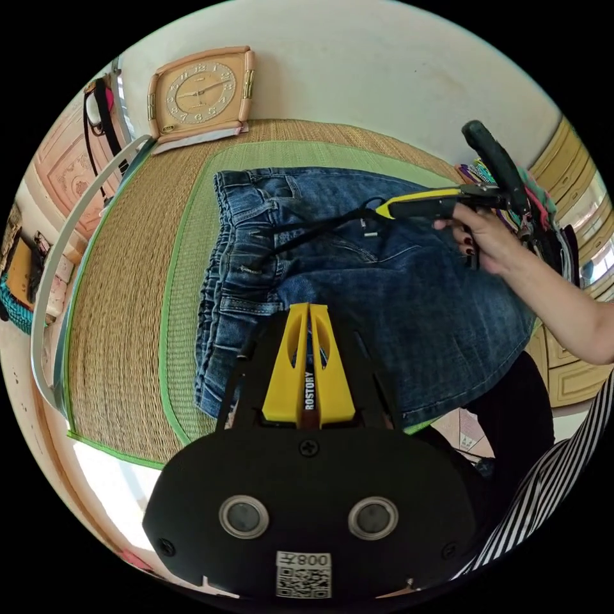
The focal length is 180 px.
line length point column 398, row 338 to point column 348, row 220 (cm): 21
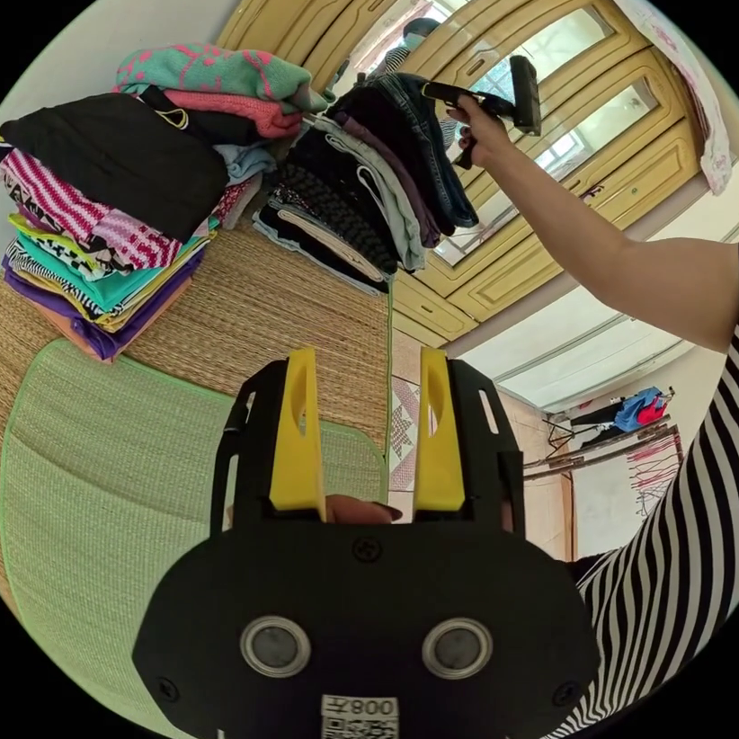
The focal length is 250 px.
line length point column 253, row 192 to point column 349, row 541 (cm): 71
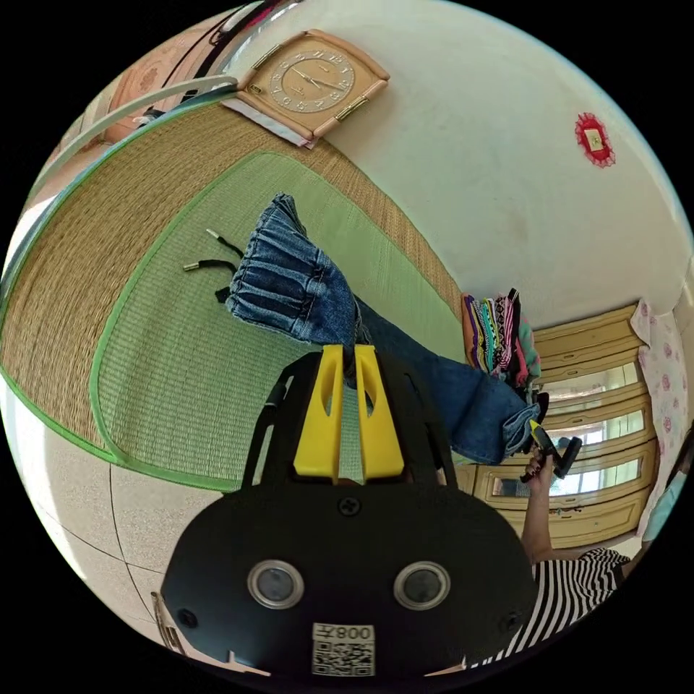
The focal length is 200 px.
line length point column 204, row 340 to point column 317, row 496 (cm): 28
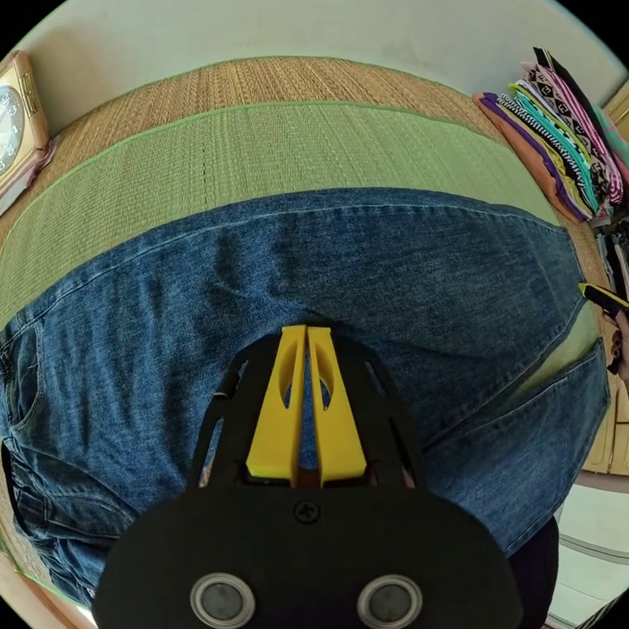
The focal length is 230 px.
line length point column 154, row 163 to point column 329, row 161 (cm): 23
